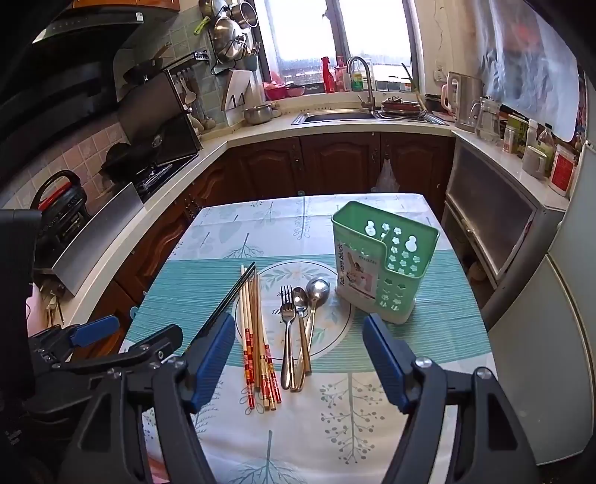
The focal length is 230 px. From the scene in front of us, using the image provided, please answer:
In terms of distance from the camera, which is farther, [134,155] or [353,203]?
[134,155]

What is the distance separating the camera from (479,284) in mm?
779

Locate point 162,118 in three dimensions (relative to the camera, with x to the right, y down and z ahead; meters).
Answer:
(-0.607, -0.620, 0.743)

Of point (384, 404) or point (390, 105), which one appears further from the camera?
point (390, 105)

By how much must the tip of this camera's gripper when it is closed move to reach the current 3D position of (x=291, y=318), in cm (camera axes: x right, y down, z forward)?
(-1.3, 5.7, 21.2)

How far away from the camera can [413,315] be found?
314 mm

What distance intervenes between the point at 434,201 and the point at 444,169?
18.3 cm

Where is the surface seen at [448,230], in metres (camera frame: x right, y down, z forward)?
(0.781, -0.140, 1.002)

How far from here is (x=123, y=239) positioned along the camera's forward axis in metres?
0.445

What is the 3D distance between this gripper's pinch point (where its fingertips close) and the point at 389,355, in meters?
0.059

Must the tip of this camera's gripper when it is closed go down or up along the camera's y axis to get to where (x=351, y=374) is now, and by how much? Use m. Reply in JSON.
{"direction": "down", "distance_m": 0.119}

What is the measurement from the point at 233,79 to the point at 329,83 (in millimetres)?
625

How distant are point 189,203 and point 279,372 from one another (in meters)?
0.666

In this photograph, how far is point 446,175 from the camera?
0.900m

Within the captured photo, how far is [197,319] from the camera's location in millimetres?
369

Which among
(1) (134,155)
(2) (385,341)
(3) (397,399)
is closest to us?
(3) (397,399)

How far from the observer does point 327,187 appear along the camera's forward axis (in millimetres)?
1064

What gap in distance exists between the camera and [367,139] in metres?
0.870

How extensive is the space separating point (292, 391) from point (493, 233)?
2.635 ft

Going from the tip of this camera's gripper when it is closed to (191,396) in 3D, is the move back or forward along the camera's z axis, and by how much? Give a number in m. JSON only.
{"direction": "back", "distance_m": 0.068}

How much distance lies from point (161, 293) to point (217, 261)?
147 mm

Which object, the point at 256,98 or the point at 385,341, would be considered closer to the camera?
the point at 385,341

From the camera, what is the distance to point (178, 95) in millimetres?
667

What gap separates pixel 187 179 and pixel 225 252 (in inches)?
15.29

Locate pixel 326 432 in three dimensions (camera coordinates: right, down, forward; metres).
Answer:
(0.033, 0.213, 0.216)

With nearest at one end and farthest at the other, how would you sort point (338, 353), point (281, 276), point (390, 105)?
point (338, 353)
point (281, 276)
point (390, 105)
